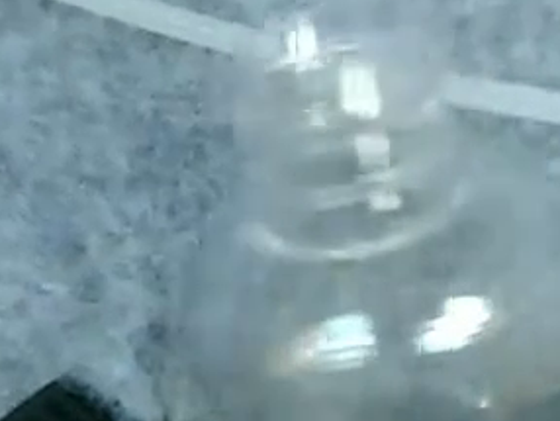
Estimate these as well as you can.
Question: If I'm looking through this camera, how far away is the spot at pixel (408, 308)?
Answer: Approximately 0.118 m.

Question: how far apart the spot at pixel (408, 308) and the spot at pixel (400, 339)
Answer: roughly 0.005 m

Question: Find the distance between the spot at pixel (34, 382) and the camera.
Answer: Approximately 0.128 m.

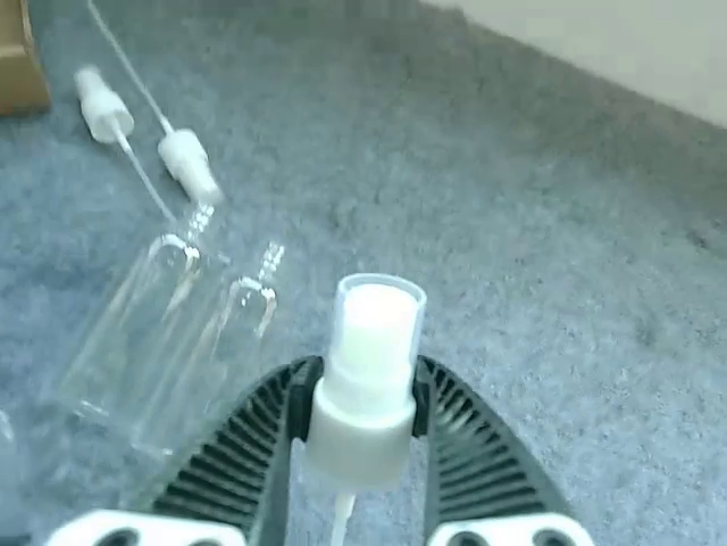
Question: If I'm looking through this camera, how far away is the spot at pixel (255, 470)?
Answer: Approximately 0.088 m.

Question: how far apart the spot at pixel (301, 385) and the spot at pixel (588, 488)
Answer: roughly 0.221 m

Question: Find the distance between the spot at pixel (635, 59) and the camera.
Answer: Approximately 0.408 m.

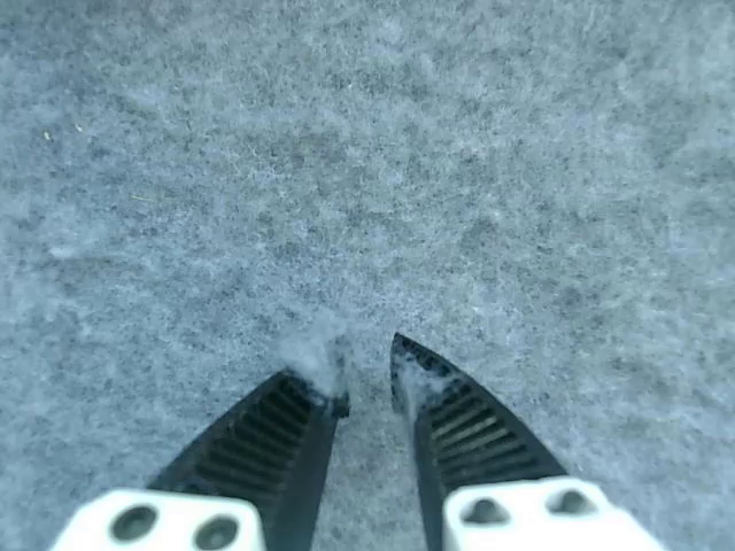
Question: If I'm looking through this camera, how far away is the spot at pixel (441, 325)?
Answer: Approximately 0.132 m.

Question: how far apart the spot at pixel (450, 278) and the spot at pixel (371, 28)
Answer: roughly 0.069 m

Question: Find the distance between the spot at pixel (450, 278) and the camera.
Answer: Approximately 0.133 m.

